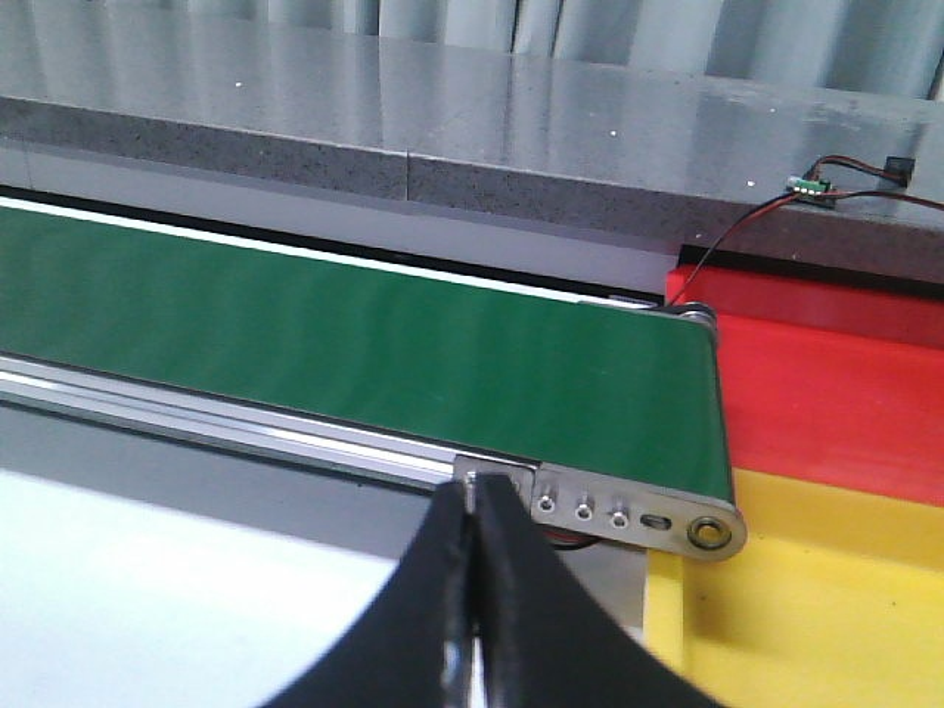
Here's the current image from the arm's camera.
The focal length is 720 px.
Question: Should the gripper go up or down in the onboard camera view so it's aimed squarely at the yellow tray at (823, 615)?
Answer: Down

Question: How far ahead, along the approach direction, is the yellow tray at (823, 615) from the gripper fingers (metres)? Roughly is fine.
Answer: 0.16 meters

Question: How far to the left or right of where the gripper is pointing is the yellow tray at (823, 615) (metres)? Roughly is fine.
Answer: Right by 0.15 meters

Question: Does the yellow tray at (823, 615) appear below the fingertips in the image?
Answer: Yes

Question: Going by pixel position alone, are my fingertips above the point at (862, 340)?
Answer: No

